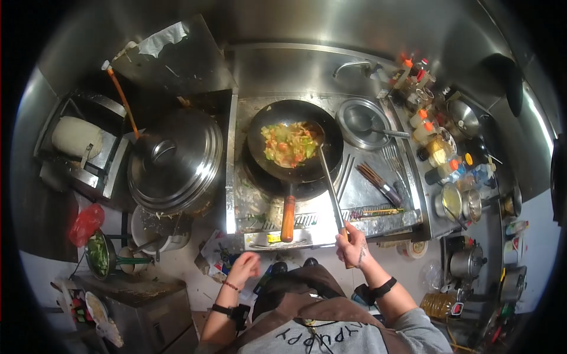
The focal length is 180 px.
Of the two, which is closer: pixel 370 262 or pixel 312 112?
pixel 370 262

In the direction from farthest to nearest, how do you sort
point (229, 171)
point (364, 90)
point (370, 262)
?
point (364, 90) > point (229, 171) > point (370, 262)

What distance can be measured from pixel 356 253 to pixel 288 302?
0.665 ft

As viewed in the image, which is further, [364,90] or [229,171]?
[364,90]

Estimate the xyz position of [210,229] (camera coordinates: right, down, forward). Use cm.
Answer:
(-61.4, 39.9, 132.3)

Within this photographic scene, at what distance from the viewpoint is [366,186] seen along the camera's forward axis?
0.77m

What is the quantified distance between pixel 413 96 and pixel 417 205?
58.1cm

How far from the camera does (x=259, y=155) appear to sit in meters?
0.67

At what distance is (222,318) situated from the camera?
33.8cm

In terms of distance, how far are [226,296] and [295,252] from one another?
3.335 feet

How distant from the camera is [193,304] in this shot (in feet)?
3.76

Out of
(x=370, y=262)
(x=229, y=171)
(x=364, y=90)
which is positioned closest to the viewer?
(x=370, y=262)

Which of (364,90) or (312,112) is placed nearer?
(312,112)

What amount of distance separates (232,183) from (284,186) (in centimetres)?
22.8

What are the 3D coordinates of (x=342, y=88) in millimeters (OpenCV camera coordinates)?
(341, -564, 994)

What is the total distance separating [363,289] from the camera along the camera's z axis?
38.0 centimetres

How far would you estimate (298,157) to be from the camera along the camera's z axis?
66.8 cm

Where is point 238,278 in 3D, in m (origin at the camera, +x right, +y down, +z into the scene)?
(-0.131, 0.262, 0.417)

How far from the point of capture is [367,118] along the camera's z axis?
0.89 m

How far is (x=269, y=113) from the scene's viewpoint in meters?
0.71

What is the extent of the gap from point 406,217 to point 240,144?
0.81 m

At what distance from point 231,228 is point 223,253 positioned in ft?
2.67

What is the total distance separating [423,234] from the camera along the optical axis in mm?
671
